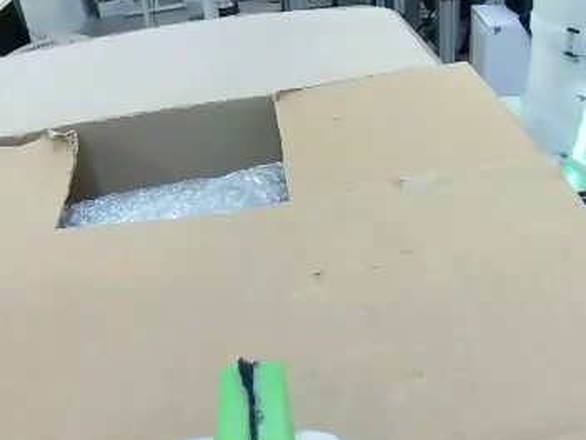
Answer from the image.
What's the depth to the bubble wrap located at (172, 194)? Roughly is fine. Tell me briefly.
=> Somewhere near 35 cm.
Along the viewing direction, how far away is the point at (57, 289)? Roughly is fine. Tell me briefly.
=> 21 cm.
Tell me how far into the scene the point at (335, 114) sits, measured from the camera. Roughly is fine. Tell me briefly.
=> Looks like 31 cm.
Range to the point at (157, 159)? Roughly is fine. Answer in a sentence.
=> The camera is 35 cm from the point at (157, 159).
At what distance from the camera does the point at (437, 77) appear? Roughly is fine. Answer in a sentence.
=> I'd estimate 33 cm.
